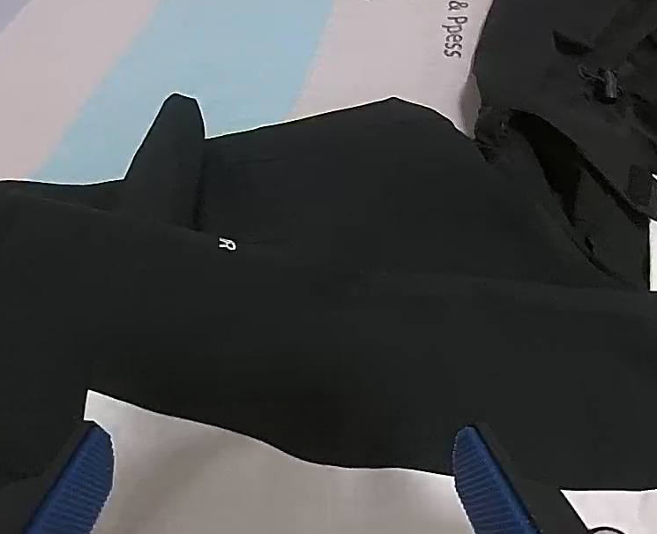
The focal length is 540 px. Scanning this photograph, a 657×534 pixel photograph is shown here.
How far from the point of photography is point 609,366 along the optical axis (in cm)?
21.8

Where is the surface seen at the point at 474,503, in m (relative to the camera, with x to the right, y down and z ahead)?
(0.031, 0.048, 0.103)

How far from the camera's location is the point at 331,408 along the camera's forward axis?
0.207 meters

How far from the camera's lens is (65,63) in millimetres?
349

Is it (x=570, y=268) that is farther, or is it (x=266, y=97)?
(x=266, y=97)

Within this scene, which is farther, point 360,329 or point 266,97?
point 266,97

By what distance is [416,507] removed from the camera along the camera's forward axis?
19.1 centimetres

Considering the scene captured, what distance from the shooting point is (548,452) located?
7.96 inches

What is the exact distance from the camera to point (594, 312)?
22.8 centimetres

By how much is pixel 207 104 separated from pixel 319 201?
124 millimetres

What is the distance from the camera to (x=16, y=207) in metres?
0.269

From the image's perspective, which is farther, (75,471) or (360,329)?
(360,329)

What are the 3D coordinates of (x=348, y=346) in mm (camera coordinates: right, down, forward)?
(8, 32, 220)

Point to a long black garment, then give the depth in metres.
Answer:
[362, 327], 0.224 metres

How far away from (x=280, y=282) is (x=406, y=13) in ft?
0.802

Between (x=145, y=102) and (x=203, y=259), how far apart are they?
157 millimetres

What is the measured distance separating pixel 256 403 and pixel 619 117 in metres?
0.283

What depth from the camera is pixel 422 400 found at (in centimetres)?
21.2
